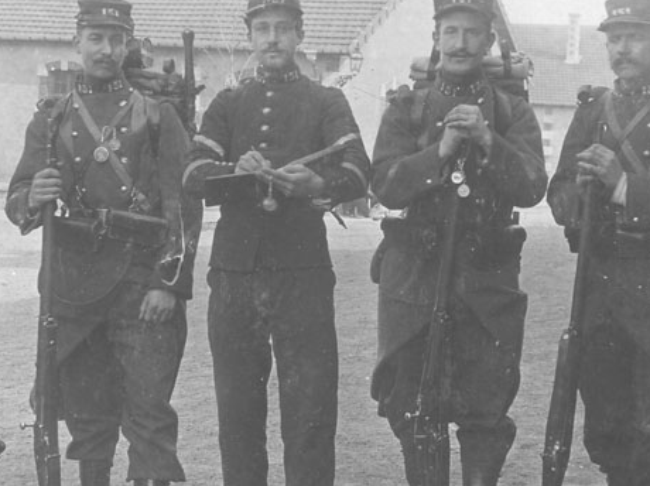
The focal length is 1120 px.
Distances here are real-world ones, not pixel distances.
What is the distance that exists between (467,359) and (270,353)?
33.1 inches

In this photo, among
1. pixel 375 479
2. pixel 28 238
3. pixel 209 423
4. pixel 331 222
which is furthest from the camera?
pixel 331 222

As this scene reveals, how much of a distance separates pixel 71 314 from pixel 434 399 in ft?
5.27

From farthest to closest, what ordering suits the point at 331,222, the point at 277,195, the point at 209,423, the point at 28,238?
1. the point at 331,222
2. the point at 28,238
3. the point at 209,423
4. the point at 277,195

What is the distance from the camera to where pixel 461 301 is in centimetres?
475

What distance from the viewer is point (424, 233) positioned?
4793 mm

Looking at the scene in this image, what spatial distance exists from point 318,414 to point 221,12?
13.3 meters

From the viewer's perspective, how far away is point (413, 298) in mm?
4808

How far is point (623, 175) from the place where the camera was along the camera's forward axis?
452 centimetres

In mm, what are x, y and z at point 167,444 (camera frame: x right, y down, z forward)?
(-673, 860, 4776)

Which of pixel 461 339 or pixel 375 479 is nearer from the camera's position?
pixel 461 339

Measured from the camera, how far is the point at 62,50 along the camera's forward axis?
20.1 metres

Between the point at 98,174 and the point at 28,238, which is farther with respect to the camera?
the point at 28,238

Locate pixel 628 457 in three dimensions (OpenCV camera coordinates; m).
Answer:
(1.27, 0.90, 4.77)

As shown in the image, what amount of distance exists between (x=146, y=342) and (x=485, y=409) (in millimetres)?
1476

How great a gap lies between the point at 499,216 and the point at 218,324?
1.28 metres

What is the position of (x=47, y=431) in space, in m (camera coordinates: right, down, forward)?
(-1.15, 0.78, 4.63)

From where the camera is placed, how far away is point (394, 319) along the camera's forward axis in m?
4.87

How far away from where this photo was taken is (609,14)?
15.8 ft

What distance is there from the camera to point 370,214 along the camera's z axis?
22.5 m

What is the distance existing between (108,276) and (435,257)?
1.42m

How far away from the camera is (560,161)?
493cm

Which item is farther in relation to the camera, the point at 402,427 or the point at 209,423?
the point at 209,423
